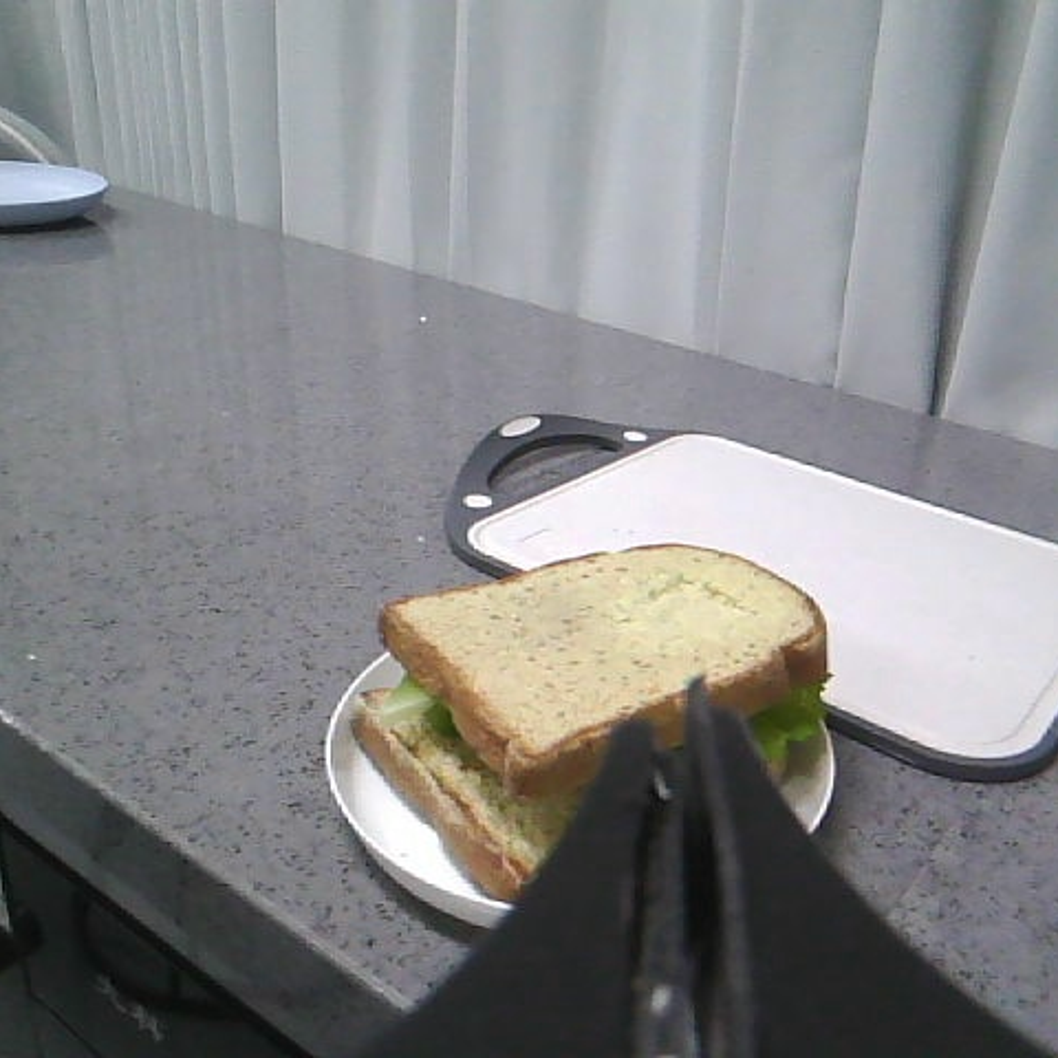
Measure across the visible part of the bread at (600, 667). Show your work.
Real span ≈ 13.7 cm
Edges: (447, 704), (820, 616)
Span in pixels = √((820 − 447)² + (704 − 616)²) = 383 px
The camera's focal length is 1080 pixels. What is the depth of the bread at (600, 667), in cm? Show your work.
Distance = focal length × real span ÷ span in pixels = 1080 × 13.7 ÷ 383 = 38.6 cm
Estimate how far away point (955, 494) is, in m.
0.70
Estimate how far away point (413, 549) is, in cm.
56.3
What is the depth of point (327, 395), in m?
0.76
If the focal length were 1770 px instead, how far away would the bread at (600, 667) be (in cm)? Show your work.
Distance = focal length × real span ÷ span in pixels = 1770 × 13.7 ÷ 383 = 63.3 cm
